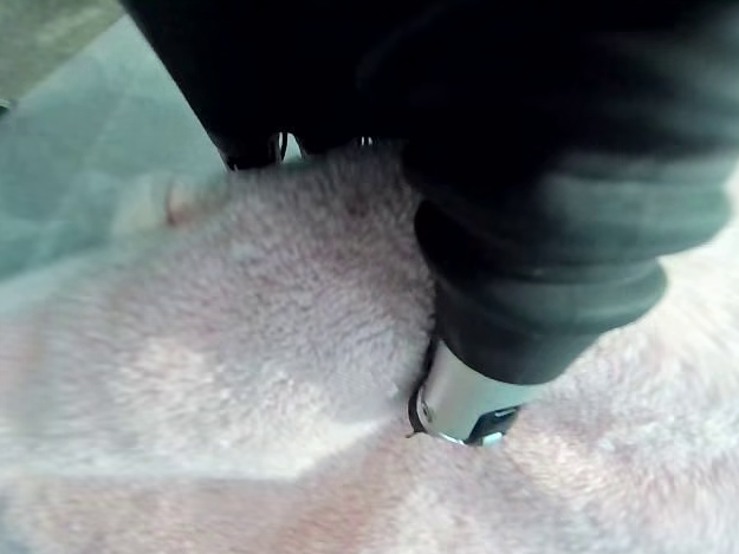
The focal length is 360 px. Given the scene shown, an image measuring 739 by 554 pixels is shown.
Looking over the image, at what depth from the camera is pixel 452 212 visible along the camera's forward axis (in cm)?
6.5

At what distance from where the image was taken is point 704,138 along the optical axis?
0.045 metres

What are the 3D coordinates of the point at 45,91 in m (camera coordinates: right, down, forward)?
(-0.150, -0.086, 0.172)

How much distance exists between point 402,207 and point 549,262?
32 mm

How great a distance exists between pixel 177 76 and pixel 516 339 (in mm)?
93

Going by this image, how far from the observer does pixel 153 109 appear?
150 mm

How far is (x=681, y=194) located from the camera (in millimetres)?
51

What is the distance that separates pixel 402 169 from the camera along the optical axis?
0.077m

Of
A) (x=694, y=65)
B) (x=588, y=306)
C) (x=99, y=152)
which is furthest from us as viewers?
(x=99, y=152)

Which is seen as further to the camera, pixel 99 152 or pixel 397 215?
pixel 99 152

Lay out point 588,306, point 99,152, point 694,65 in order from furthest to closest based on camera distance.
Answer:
point 99,152 → point 588,306 → point 694,65

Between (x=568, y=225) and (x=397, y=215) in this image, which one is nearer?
(x=568, y=225)

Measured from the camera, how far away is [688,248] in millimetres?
59

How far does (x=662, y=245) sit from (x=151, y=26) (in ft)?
0.319

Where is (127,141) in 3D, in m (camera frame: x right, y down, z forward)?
(-0.100, -0.056, 0.153)

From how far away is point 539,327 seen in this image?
2.73 inches

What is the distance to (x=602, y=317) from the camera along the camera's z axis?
6.8 centimetres

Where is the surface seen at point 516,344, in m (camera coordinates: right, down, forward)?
(0.031, 0.014, 0.075)

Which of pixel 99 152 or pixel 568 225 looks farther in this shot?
pixel 99 152

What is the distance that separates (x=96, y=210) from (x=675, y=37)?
0.211 metres

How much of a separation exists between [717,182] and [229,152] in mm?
95

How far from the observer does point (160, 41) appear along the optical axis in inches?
2.87

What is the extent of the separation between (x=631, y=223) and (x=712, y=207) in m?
0.013
